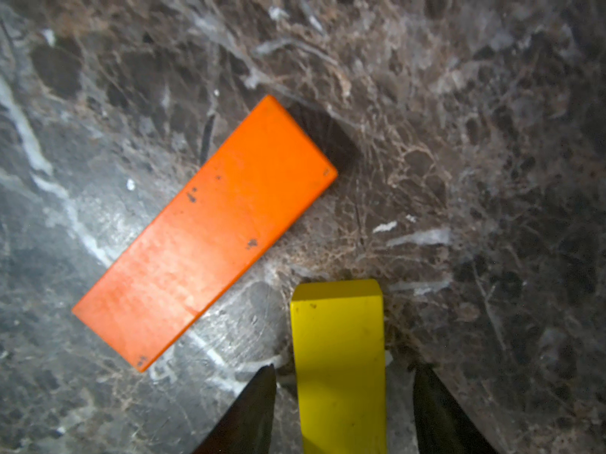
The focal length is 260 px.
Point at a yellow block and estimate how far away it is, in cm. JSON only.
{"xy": [336, 311], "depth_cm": 8.1}
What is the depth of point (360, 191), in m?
0.090
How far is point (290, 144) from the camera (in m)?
0.073
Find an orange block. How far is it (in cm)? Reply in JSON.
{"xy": [268, 172], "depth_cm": 7.4}
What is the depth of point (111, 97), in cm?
8.3
